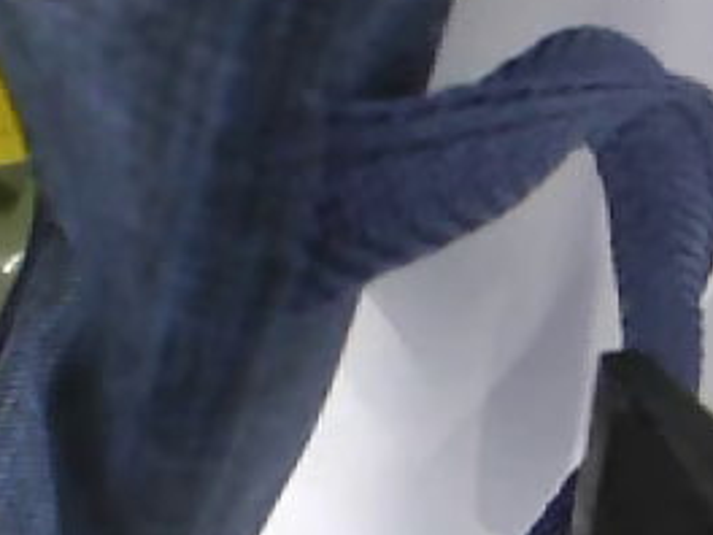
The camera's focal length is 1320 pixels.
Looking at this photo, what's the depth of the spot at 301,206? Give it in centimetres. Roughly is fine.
9 cm.

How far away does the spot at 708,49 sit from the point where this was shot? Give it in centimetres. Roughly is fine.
21 cm.

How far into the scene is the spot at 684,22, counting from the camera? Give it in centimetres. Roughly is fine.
21 cm.

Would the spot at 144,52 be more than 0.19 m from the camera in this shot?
No.

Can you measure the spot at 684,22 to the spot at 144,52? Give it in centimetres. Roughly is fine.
14 cm.

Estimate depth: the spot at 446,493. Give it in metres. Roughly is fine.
0.24 m.

